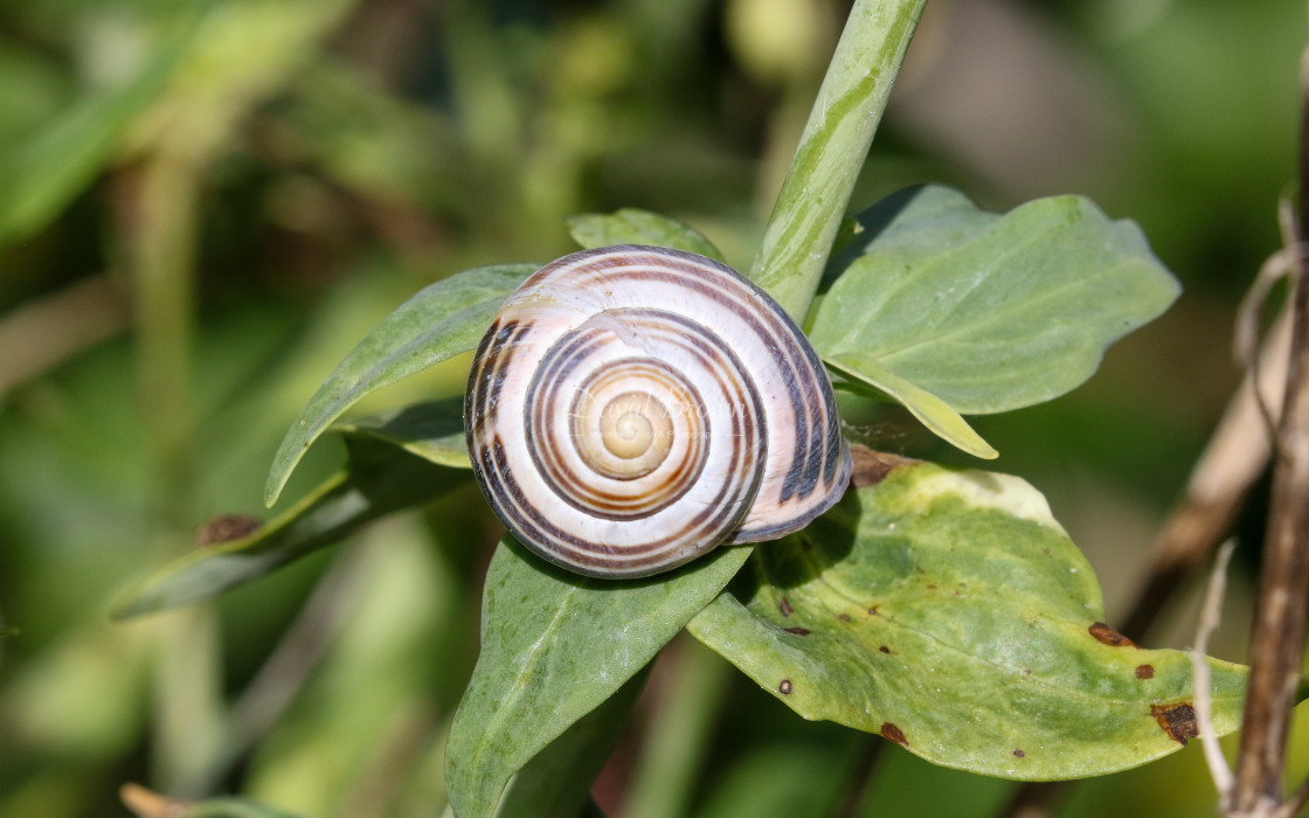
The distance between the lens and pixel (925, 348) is 91 mm.
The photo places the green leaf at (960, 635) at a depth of 87 mm.
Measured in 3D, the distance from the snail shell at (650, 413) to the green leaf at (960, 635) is 21 mm.
